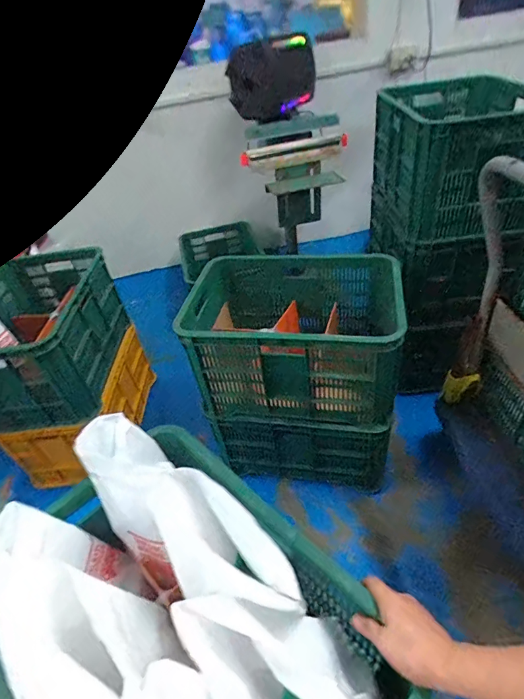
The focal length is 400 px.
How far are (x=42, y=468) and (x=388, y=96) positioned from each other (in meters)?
1.507

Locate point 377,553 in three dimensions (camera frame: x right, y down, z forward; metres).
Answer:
(0.297, 0.522, 1.036)

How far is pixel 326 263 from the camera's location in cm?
109.9

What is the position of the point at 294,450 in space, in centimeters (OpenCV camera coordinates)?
(9.1, 28.4, 113.1)

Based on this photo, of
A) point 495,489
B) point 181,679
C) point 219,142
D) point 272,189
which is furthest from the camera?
point 219,142

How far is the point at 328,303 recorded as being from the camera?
3.845ft

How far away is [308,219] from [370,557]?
1315 millimetres

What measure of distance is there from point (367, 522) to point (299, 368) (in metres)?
0.570

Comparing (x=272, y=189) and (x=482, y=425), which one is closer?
(x=482, y=425)

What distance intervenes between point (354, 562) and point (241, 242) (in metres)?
1.461

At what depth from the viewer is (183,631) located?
44.0cm

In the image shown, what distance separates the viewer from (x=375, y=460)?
3.554 ft

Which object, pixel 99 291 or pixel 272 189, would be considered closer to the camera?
pixel 99 291

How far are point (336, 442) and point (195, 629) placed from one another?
0.689 metres

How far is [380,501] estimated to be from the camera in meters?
1.186

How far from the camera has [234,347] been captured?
91.5cm

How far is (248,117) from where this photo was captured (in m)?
1.485

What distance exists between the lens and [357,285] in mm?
1096

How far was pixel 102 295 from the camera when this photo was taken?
4.077 ft

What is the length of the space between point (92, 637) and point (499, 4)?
5.314ft

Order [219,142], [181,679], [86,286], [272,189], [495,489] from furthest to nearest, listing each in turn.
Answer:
[219,142] → [272,189] → [86,286] → [495,489] → [181,679]

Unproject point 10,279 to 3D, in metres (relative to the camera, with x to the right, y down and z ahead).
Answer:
(-0.839, -0.234, 1.346)

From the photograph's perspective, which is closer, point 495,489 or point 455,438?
point 495,489
